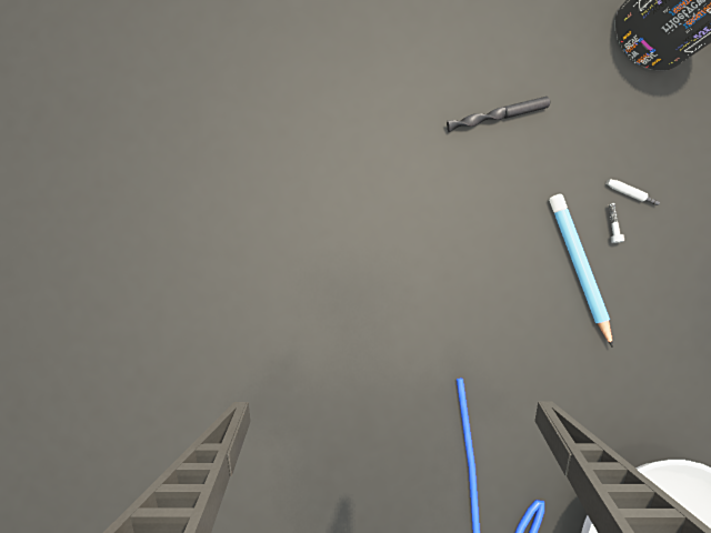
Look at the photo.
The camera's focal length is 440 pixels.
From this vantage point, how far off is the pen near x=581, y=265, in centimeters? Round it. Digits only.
34
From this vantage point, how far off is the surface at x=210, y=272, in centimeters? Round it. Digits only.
31
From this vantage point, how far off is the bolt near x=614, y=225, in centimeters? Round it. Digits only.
36
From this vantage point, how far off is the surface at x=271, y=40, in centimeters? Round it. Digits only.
34
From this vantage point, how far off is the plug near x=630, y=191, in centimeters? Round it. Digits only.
36
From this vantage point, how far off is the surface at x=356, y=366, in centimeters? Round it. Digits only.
31
